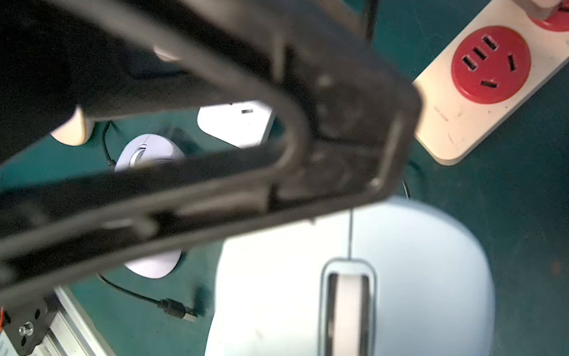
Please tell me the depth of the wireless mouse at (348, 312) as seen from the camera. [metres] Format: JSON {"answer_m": 0.060}
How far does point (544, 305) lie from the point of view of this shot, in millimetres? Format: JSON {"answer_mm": 146}
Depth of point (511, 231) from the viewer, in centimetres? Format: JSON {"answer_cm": 15.6}
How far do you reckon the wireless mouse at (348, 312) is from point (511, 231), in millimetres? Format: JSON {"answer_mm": 152}
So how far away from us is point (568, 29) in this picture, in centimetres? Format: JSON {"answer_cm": 12.9}
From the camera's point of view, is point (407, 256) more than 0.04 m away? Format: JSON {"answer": true}
